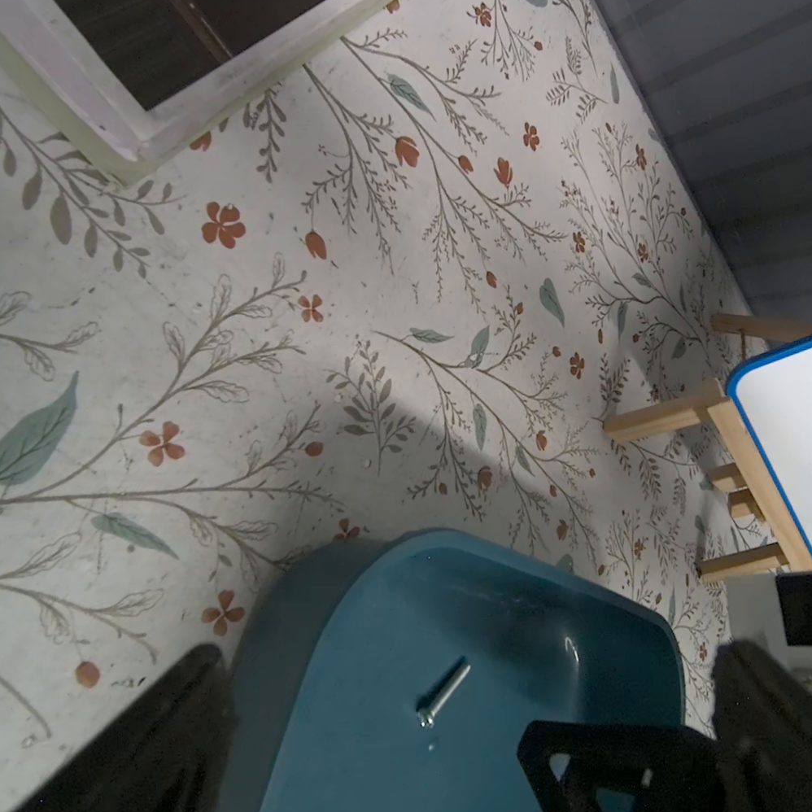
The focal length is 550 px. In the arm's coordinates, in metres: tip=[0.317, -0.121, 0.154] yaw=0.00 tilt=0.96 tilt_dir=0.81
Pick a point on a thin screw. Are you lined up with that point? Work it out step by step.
Thin screw: pixel (438, 700)
Spot straight below the gripper: (189, 565)
Error right in the picture ≈ 0.114 m
Error up in the picture ≈ -0.070 m
Picture right, in the arm's axes = (cos(yaw), sin(yaw)) = (cos(0.00), sin(0.00)) = (1.000, 0.000)
Picture up, in the arm's axes = (-sin(yaw), cos(yaw)) = (0.000, 1.000)
Move = error right · picture right + error up · picture up = 0.114 · (1.000, 0.000) + (-0.070) · (0.000, 1.000) = (0.114, -0.070) m
Goal = tip + move = (0.317, -0.121) + (0.114, -0.070) = (0.431, -0.191) m
Length of the move = √(0.114² + (-0.070)²) = 0.134 m
Lined up (within 0.02 m)? 0.134 ≥ 0.02, so no
